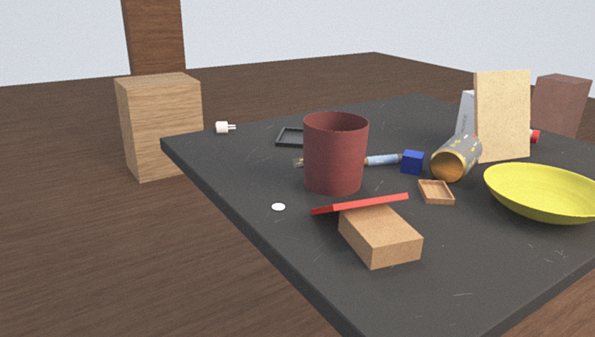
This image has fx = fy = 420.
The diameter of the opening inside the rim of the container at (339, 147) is 10.7 cm.
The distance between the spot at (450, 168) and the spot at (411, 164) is 7.0 cm.
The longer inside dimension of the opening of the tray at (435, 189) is 6.4 cm.
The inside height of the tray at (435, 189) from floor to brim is 0.8 cm.
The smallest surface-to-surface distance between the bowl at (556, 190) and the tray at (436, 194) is 5.4 cm.
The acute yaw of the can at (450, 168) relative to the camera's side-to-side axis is 55 deg.
